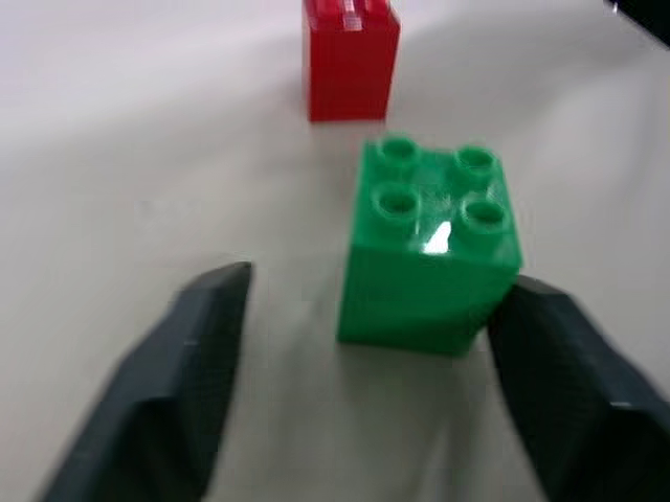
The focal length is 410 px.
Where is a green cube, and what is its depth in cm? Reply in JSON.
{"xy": [433, 261], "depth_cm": 7.8}
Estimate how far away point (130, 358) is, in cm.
6.5
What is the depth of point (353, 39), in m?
0.15
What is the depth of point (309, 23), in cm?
15.3
